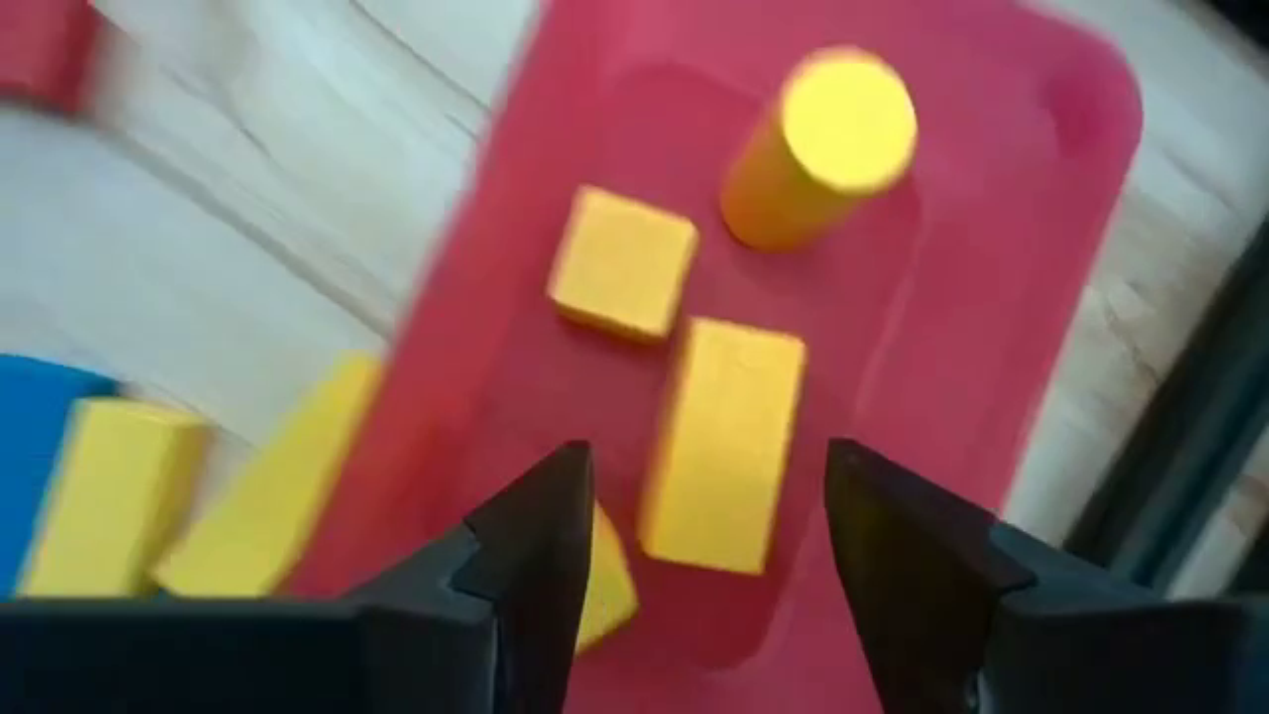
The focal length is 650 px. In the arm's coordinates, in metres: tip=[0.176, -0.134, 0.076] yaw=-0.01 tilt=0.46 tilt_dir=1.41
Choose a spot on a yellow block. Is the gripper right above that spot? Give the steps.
Yellow block: pixel (710, 496)
Where the gripper would land: (674, 458)
Gap right in the image ≈ 0.009 m
Gap up in the image ≈ -0.009 m
Image right, in the arm's axes = (cos(yaw), sin(yaw)) = (cos(-0.01), sin(-0.01)) = (1.000, -0.010)
Image up, in the arm's axes = (-sin(yaw), cos(yaw)) = (0.010, 1.000)
Move = gap right × image right + gap up × image up = 0.009 × (1.000, -0.010) + (-0.009) × (0.010, 1.000) = (0.009, -0.009) m
Goal = tip + move = (0.176, -0.134) + (0.009, -0.009) = (0.185, -0.143) m
Distance to move = √(0.009² + (-0.009)²) = 0.013 m
Lined up (within 0.02 m)? 0.013 < 0.02, so yes
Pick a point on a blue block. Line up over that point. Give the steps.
Blue block: pixel (42, 385)
Where the gripper would land: (674, 458)
Gap right in the image ≈ -0.158 m
Gap up in the image ≈ 0.017 m
Image right, in the arm's axes = (cos(yaw), sin(yaw)) = (cos(-0.01), sin(-0.01)) = (1.000, -0.010)
Image up, in the arm's axes = (-sin(yaw), cos(yaw)) = (0.010, 1.000)
Move = gap right × image right + gap up × image up = -0.158 × (1.000, -0.010) + 0.017 × (0.010, 1.000) = (-0.158, 0.019) m
Goal = tip + move = (0.176, -0.134) + (-0.158, 0.019) = (0.018, -0.115) m
Distance to move = √((-0.158)² + 0.019²) = 0.159 m
Lined up to begin with (within 0.02 m)? 0.159 ≥ 0.02, so no
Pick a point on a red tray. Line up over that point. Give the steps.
Red tray: pixel (926, 298)
Where the gripper would land: (674, 458)
Gap right in the image ≈ 0.082 m
Gap up in the image ≈ 0.046 m
Image right, in the arm's axes = (cos(yaw), sin(yaw)) = (cos(-0.01), sin(-0.01)) = (1.000, -0.010)
Image up, in the arm's axes = (-sin(yaw), cos(yaw)) = (0.010, 1.000)
Move = gap right × image right + gap up × image up = 0.082 × (1.000, -0.010) + 0.046 × (0.010, 1.000) = (0.082, 0.045) m
Goal = tip + move = (0.176, -0.134) + (0.082, 0.045) = (0.258, -0.089) m
Distance to move = √(0.082² + 0.045²) = 0.094 m
Lined up to begin with (within 0.02 m)? 0.094 ≥ 0.02, so no
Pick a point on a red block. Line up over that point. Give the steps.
Red block: pixel (54, 48)
Where the gripper would land: (674, 458)
Gap right in the image ≈ -0.159 m
Gap up in the image ≈ 0.104 m
Image right, in the arm's axes = (cos(yaw), sin(yaw)) = (cos(-0.01), sin(-0.01)) = (1.000, -0.010)
Image up, in the arm's axes = (-sin(yaw), cos(yaw)) = (0.010, 1.000)
Move = gap right × image right + gap up × image up = -0.159 × (1.000, -0.010) + 0.104 × (0.010, 1.000) = (-0.158, 0.106) m
Goal = tip + move = (0.176, -0.134) + (-0.158, 0.106) = (0.018, -0.028) m
Distance to move = √((-0.158)² + 0.106²) = 0.190 m
Lined up to begin with (within 0.02 m)? 0.190 ≥ 0.02, so no
